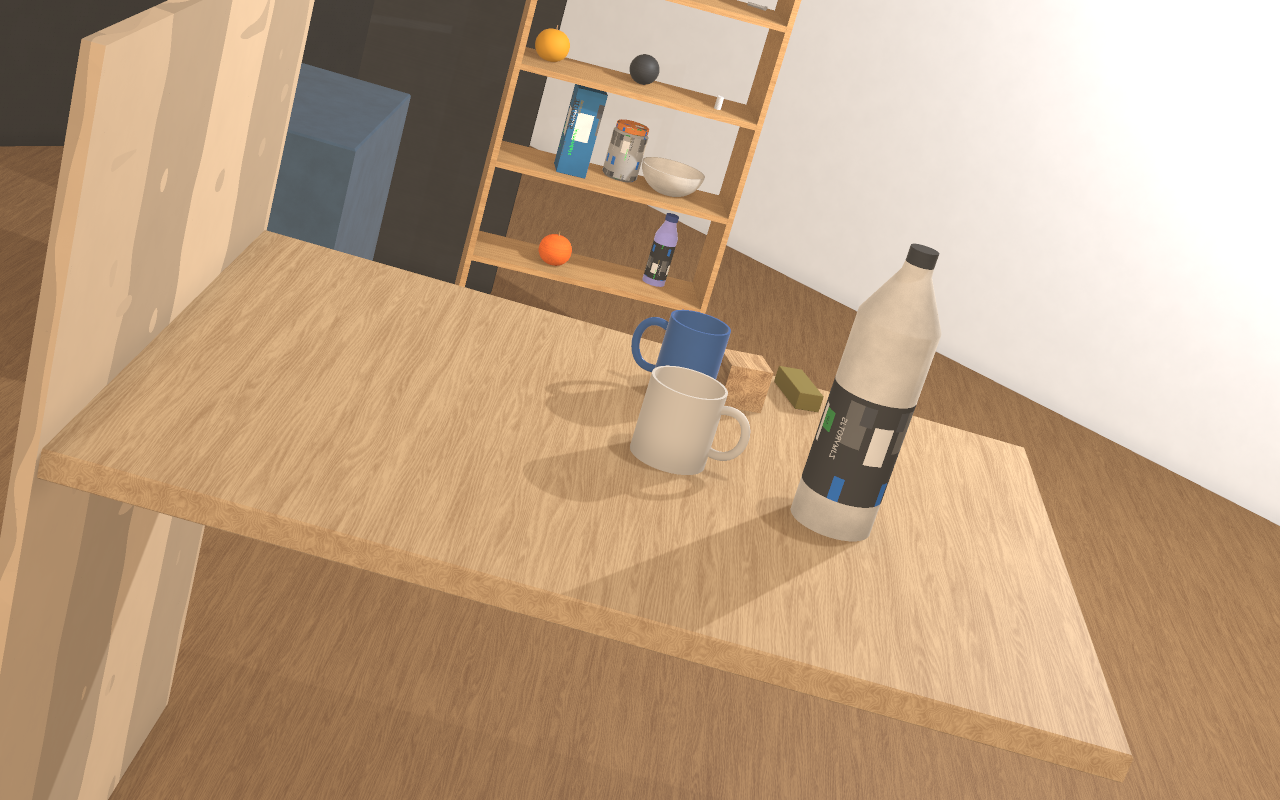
Question: Estimate the distance from the camera to the spot at (916, 464).
a. 324cm
b. 213cm
Answer: b

Question: Going by depth from the camera, is the block at pixel (745, 380) the nearer one relative to the bottle at pixel (871, 403)?
a. Yes
b. No
Answer: b

Question: What distance is the mug at pixel (683, 421) from the camera at?
a. 188cm
b. 88cm
Answer: a

